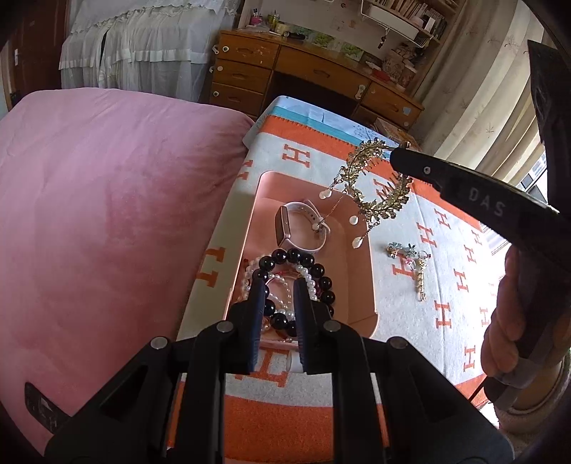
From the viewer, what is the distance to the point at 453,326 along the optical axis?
23.7cm

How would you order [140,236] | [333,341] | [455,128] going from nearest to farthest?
[333,341] → [140,236] → [455,128]

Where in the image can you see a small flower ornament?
(401,249)

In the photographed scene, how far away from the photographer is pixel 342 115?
3.645ft

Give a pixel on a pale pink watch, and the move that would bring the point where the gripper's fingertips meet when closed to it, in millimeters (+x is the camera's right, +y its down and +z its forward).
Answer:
[296,228], offset (20, -29, 128)

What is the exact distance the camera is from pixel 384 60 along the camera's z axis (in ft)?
3.603

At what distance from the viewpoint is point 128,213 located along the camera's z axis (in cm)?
34.4

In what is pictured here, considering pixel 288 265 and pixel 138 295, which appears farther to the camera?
pixel 138 295

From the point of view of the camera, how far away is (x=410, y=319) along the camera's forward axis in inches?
9.06

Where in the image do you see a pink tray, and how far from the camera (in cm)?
[360, 250], 23.1 cm

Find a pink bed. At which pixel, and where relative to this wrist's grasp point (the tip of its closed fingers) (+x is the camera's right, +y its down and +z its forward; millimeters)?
(106, 213), offset (-335, -54, 196)

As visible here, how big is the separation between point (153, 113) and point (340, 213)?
2.013 feet

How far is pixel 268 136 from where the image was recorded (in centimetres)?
36.2

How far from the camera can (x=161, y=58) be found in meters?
0.836

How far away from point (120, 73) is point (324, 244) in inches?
61.42

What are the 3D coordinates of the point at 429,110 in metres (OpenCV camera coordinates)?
(0.837, -0.636, 0.893)

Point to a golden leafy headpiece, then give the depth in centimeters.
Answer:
[374, 178], 38.1 centimeters

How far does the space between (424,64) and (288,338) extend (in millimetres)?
1637

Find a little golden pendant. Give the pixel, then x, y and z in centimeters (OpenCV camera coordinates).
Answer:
[420, 276], at (20.8, 7.8, 26.9)

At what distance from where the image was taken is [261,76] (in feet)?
3.282

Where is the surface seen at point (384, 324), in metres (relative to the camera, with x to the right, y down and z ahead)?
(0.123, 0.119, 0.218)

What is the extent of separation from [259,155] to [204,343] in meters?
0.298

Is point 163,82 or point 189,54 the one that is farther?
point 163,82
